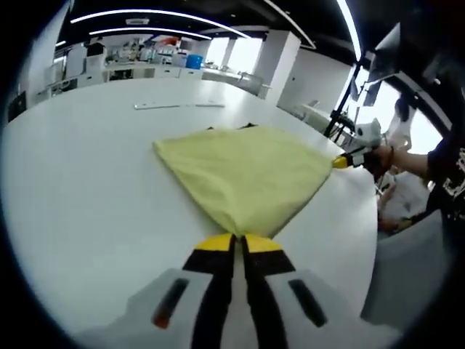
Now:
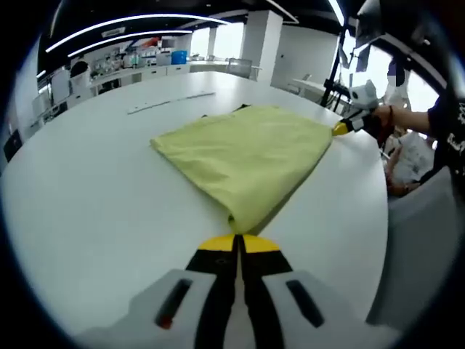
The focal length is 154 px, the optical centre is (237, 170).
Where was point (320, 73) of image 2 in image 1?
[327, 101]
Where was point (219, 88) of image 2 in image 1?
[228, 101]
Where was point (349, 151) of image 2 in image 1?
[346, 185]
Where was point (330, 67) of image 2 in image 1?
[339, 97]
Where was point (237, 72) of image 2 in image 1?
[247, 87]
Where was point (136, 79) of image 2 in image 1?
[149, 74]
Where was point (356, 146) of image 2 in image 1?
[353, 180]
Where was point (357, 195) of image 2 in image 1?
[348, 230]
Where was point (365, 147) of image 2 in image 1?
[361, 182]
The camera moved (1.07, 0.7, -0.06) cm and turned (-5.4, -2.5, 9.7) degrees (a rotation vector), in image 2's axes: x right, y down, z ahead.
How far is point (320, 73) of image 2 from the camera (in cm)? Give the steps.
Match in image 1: (327, 101)
Lens distortion: too large to triangulate
Depth ≈ 352.1 cm
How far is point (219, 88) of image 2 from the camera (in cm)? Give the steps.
Match in image 1: (228, 101)
Lens distortion: too large to triangulate
Depth ≈ 54.2 cm
